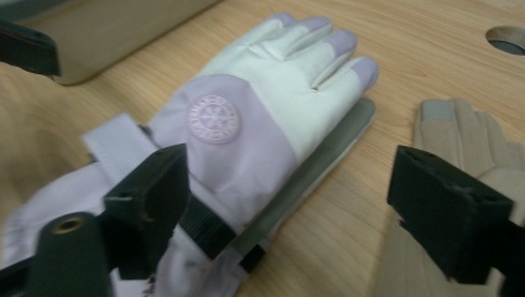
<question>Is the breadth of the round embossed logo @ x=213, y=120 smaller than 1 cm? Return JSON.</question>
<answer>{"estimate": false}</answer>
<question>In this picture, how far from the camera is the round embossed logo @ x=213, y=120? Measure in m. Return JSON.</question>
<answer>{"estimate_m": 0.146}</answer>
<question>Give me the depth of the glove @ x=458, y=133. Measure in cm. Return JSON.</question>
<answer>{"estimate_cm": 20.1}</answer>
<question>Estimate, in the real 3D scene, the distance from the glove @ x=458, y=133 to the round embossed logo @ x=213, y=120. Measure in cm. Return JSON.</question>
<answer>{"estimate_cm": 18.3}</answer>
